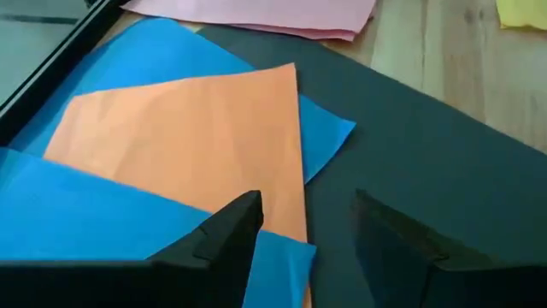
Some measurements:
From this vantage point, how far off is the dark grey sheet seen at 428,162? Tell me briefly.
Around 19.2 cm.
How far is the orange sheet seen at 189,140 from where the picture was taken? Tell me briefly.
Approximately 23.5 cm.
Tell me the distance from the viewpoint to the spot at pixel 512,118. Answer in a sentence.
It's 19.9 cm away.
How far is the spot at pixel 14,119 from where the picture was taken? Answer in a sentence.
It's 27.8 cm away.
Tell me the distance from the viewpoint to the blue sheet seen at 77,217. Answer in a sentence.
It's about 21.2 cm away.
Which is more close to camera, the spot at pixel 58,159 or the spot at pixel 361,175? Tell me briefly.
Closer: the spot at pixel 361,175
